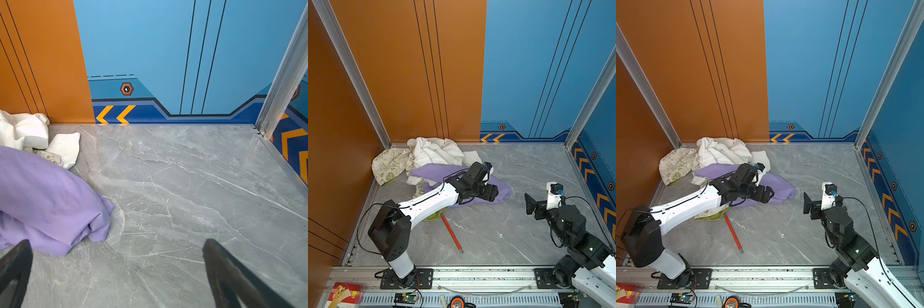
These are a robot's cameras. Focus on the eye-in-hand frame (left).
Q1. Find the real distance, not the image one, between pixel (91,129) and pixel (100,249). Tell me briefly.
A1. That's roughly 396 millimeters.

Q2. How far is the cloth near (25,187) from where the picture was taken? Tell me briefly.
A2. That's 310 millimeters.

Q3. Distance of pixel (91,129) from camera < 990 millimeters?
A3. yes

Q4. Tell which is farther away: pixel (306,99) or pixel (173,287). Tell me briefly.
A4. Pixel (306,99) is more distant.

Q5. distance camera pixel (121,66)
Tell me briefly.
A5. Somewhere near 540 millimeters.

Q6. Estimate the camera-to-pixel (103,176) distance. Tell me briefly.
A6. About 439 millimeters from the camera.

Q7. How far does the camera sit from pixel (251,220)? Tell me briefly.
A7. It's roughly 386 millimeters from the lens.

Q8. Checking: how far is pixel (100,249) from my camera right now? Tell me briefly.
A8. Depth: 313 millimeters.

